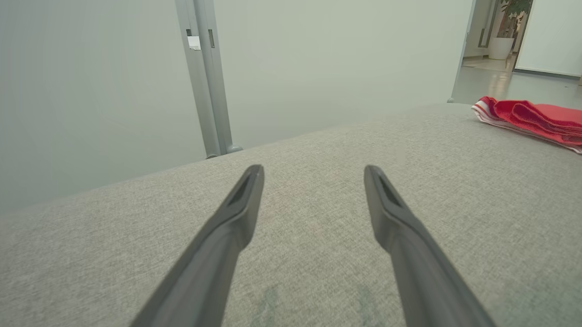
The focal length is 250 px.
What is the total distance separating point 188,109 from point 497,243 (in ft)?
1.822

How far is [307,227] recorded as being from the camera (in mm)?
174

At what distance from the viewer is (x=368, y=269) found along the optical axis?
0.141 meters

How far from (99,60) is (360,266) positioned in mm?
534

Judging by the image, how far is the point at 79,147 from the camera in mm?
478

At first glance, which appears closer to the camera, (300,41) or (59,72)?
(59,72)

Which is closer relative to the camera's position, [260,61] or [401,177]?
[401,177]

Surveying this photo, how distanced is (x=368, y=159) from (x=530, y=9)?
168.50 inches

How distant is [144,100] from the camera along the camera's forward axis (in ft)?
1.649

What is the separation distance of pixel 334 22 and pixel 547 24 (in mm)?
3676

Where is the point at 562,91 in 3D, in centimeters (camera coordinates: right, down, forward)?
(251.6, -66.7, 210.7)

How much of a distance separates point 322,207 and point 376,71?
72.4 centimetres

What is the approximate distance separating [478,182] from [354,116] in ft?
2.050

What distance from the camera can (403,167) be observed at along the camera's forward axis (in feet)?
0.794

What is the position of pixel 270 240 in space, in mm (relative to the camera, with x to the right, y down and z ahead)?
(-13, 49, 165)

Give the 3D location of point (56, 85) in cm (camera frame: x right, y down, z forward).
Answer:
(-39.3, -13.2, 42.8)

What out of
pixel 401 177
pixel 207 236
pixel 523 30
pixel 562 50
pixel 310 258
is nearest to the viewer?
pixel 207 236

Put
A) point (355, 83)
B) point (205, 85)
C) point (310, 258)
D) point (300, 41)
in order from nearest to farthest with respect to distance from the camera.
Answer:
1. point (310, 258)
2. point (205, 85)
3. point (300, 41)
4. point (355, 83)

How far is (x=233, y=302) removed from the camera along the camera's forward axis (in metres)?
0.128

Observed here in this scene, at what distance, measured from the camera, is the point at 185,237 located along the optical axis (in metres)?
0.172

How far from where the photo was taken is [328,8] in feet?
2.054

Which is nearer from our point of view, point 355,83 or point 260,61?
point 260,61

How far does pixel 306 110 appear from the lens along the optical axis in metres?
0.718
